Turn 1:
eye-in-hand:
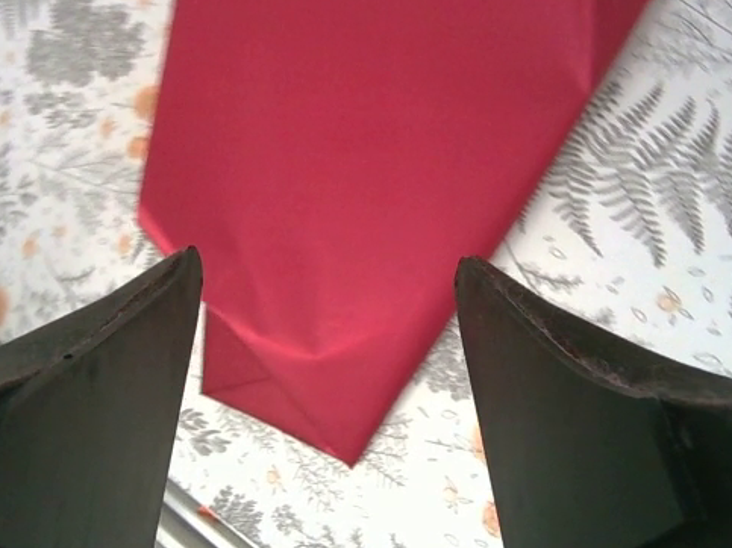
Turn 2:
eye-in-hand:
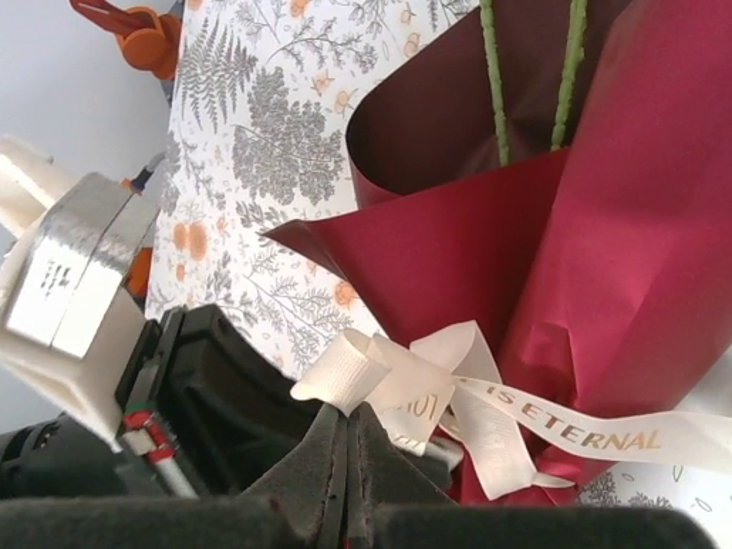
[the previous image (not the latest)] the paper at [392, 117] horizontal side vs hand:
Right.
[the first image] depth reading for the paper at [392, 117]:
342 millimeters.
